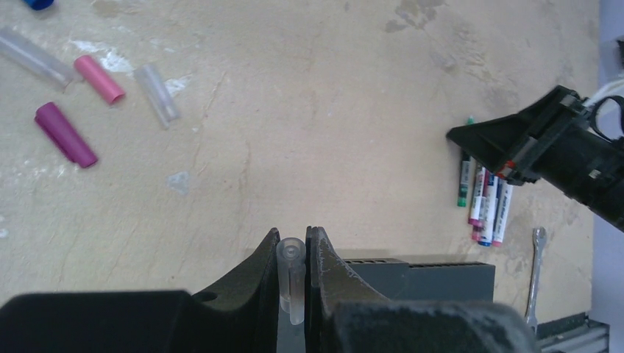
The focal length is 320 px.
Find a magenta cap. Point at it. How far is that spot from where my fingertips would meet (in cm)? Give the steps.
Where the fingertips would meet: at (299, 231), depth ≈ 14.8 cm
Magenta cap: at (51, 119), depth ≈ 18.8 cm
Forward = object depth - fingertip depth = 18.8 - 14.8 = 4.0 cm
Right of the fingertips ≈ -15.2 cm
Down from the fingertips ≈ -6.0 cm
Straight-line distance = √(forward² + right² + down²) = √(4.0² + (-15.2)² + (-6.0)²) = 16.8 cm
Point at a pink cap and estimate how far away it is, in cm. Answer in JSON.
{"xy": [90, 69], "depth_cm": 19.9}
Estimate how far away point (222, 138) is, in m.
0.251
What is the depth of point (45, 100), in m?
0.194
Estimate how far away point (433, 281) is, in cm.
34.7
